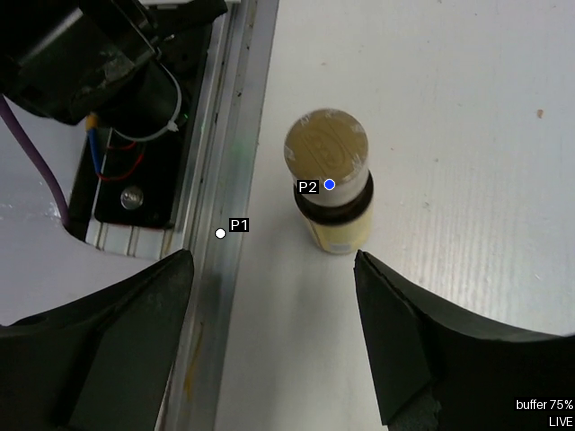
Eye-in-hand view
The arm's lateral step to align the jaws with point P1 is 2 inches left.
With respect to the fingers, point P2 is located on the right.
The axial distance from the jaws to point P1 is 3 inches.
